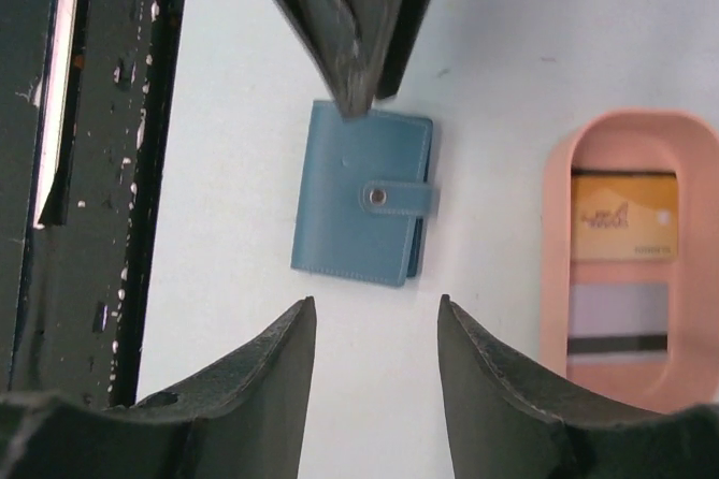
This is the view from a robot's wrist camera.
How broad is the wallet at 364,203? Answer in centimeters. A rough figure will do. 8 centimeters
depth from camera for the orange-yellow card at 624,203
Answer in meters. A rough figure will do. 0.30 meters
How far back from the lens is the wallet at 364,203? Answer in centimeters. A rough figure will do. 28 centimeters
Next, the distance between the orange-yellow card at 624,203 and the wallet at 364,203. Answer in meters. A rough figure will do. 0.17 meters
